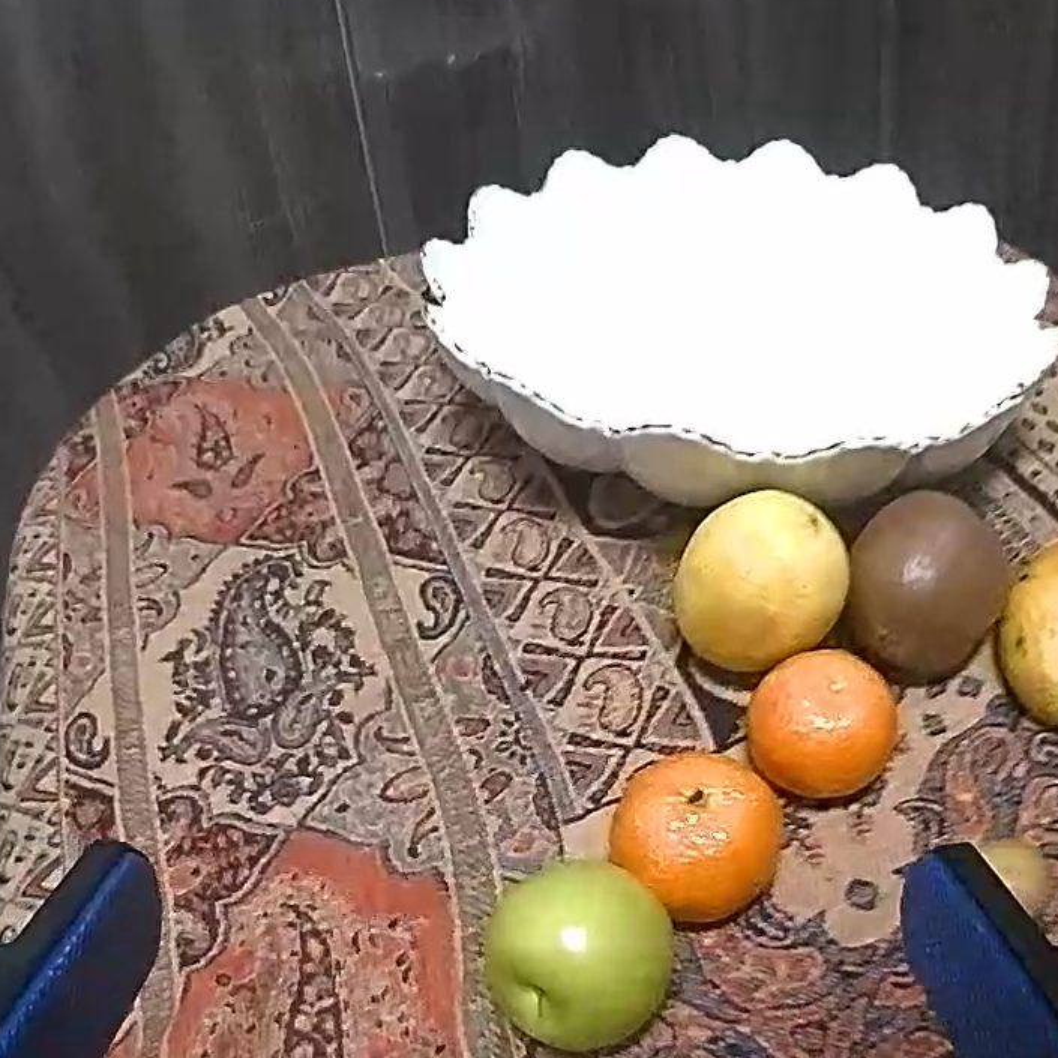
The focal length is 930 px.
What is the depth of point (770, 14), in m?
0.583
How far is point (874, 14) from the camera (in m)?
0.604
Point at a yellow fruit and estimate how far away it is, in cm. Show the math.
Position in the image: (760, 577)
Edges: (674, 621), (842, 540)
Size in the image = sqrt((842 - 674)**2 + (621 - 540)**2) = 187 px
Real size ~ 6.0 cm
Depth = focal length * real size / size in the image = 930 * 6.0 / 187 = 29.8 cm
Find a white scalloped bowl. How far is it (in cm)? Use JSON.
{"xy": [841, 461], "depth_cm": 29.0}
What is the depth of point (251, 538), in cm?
37.4
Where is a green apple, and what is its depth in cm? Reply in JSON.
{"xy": [581, 953], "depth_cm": 20.4}
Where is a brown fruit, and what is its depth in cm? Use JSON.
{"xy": [926, 586], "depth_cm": 27.7}
